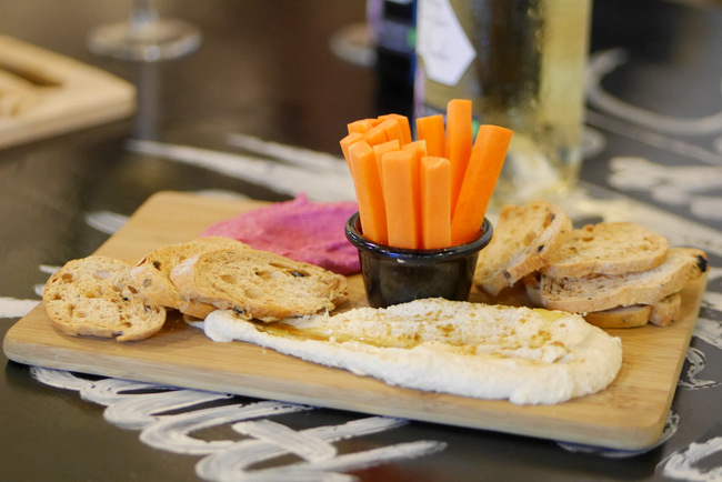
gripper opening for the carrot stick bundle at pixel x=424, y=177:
7.2 centimetres
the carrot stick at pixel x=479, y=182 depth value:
68.2 centimetres
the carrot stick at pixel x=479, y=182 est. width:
1.5 centimetres
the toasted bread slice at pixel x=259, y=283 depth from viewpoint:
68.9 centimetres
